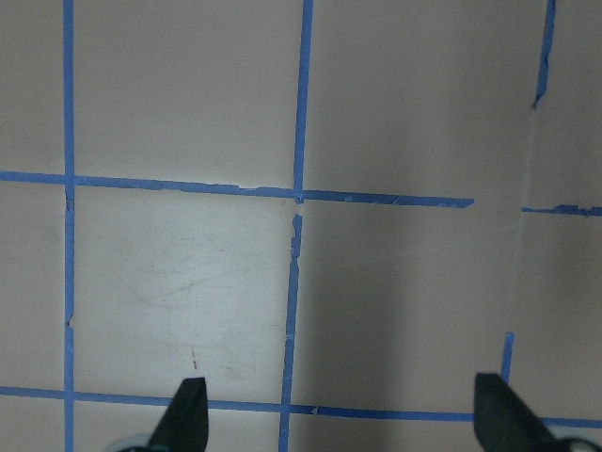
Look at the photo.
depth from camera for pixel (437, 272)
Approximately 46.8 cm
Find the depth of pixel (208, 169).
Approximately 45.4 cm
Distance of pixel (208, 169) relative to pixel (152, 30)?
Approximately 14.8 cm
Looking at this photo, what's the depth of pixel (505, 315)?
Approximately 47.5 cm
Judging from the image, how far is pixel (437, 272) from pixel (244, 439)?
Approximately 28.4 cm
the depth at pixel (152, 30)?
Approximately 43.7 cm
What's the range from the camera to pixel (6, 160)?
Approximately 45.2 cm
